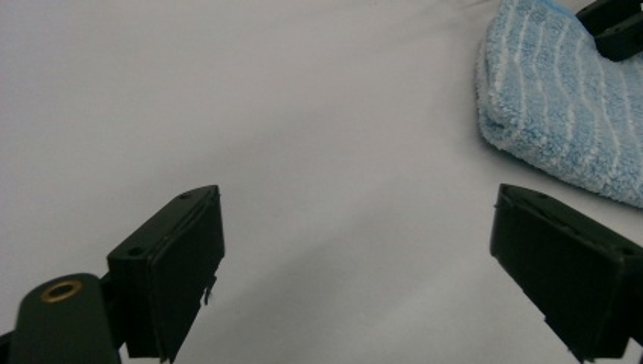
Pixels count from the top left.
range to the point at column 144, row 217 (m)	0.148
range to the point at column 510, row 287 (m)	0.142
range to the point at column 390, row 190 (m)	0.167
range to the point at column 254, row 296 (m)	0.132
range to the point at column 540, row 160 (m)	0.174
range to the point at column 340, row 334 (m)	0.127
